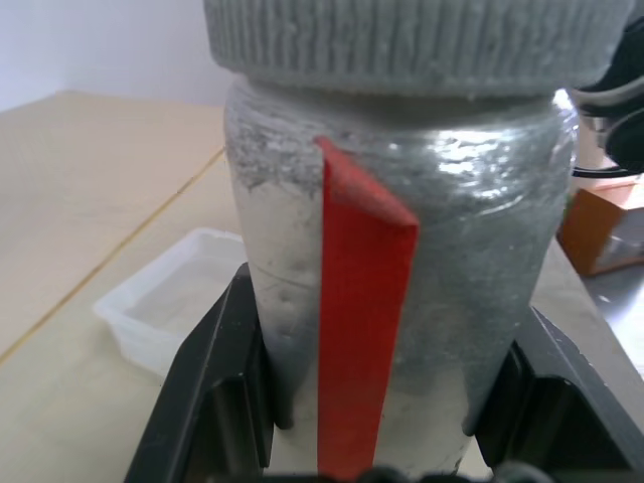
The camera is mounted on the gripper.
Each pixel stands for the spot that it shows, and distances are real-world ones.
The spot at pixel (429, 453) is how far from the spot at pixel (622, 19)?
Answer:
About 2.8 in apart.
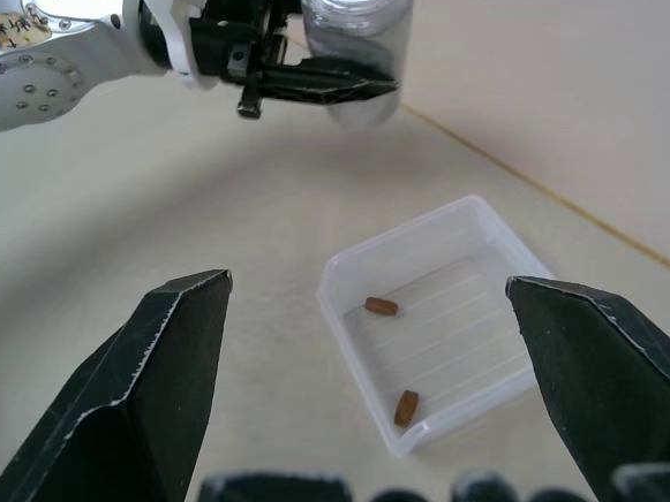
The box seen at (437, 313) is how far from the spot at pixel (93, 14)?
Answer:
About 9.6 in apart.
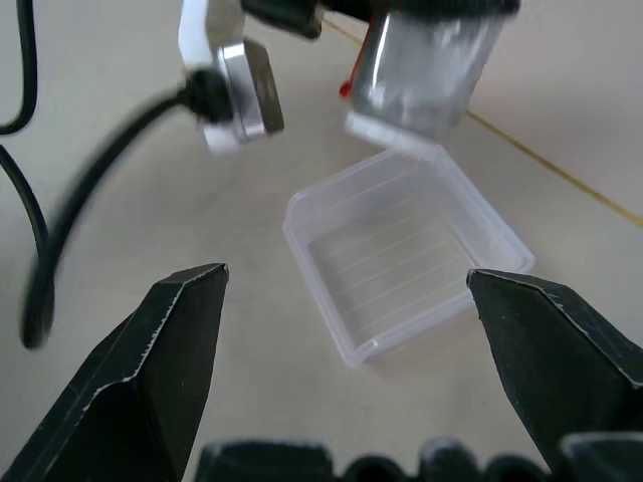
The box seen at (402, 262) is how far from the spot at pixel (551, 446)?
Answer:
About 7.4 in apart.
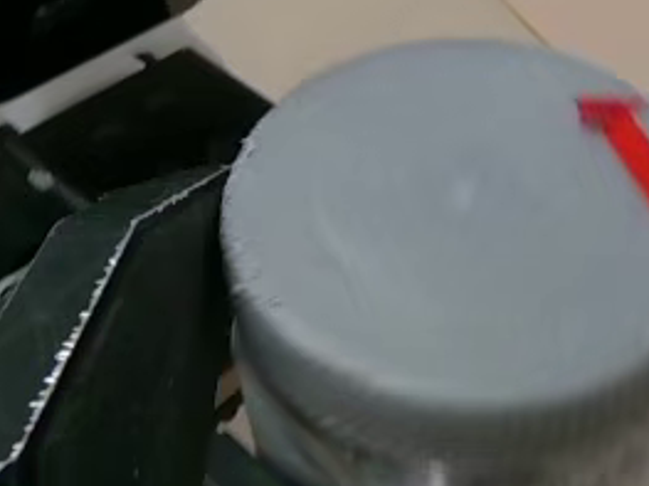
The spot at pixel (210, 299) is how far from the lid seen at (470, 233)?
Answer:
About 0.9 in apart.
